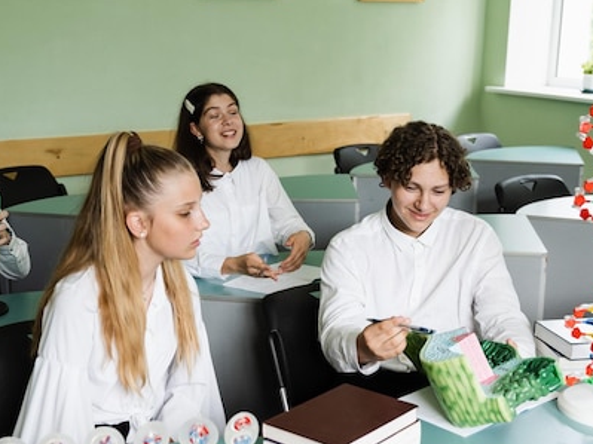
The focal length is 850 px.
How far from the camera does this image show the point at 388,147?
211cm

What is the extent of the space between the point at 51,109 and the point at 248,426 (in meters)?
3.56

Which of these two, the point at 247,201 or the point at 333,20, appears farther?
the point at 333,20

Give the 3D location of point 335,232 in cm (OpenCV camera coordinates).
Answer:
(16, 4, 360)

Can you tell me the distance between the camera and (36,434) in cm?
163

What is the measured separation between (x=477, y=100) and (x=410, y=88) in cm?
67

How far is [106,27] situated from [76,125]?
56cm

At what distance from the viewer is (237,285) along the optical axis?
2679mm

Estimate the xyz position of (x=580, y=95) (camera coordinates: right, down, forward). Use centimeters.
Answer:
(186, -83, 560)

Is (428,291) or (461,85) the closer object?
(428,291)

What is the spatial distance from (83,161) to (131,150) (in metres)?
3.06

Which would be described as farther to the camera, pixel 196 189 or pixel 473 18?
pixel 473 18

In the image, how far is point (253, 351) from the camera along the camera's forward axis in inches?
105

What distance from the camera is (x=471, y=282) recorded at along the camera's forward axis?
2.16 metres

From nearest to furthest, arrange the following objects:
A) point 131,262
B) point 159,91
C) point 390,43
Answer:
point 131,262 < point 159,91 < point 390,43

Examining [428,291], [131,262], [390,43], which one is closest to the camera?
[131,262]

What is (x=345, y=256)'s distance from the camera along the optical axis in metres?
2.12

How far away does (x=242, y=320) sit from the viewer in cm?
263

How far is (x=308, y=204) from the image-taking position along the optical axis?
3.56 meters

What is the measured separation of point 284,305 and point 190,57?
3.10 meters

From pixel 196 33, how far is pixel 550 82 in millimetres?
2756

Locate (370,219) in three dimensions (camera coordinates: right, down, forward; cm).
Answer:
(19, -1, 220)

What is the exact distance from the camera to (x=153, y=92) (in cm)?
492
